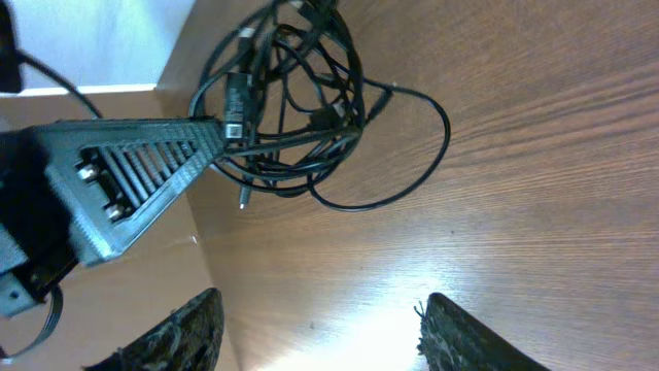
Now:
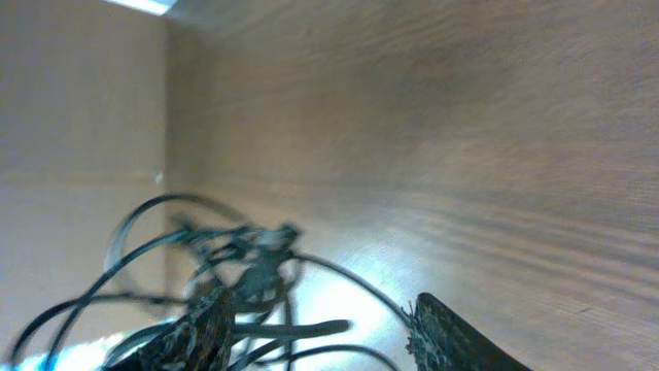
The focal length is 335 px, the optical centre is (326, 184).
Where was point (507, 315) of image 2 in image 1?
[600, 199]
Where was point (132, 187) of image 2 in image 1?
[171, 257]
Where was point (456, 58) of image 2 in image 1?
out of view
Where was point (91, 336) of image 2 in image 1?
out of view
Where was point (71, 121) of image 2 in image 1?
hidden
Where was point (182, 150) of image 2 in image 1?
[208, 204]
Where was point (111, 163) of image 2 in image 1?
[146, 240]
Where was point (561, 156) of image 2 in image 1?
[590, 14]
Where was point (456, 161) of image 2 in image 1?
[482, 75]
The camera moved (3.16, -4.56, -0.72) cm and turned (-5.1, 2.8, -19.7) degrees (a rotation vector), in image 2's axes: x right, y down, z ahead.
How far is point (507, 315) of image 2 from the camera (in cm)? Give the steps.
In image 1: (600, 199)
Lens distortion: small
Without the rotation = (600, 199) rotated by (5.1, -2.8, 19.7) degrees = (556, 254)
Parallax in y = 254 - 315 = -61 px
Pixels from centre = 254 - 184 = 70 px
Depth = (focal length · move down - pixels from centre · move ahead) / parallax = (335 · (-4.56) - 70 · (-0.72)) / (-61) = (-1527.6 - (-50.4)) / (-61) = -1477.2 / (-61) = 24.2 cm
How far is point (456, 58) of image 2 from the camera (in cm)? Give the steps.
In image 1: out of view, so can't triangulate
Estimated depth ≈ 26.7 cm
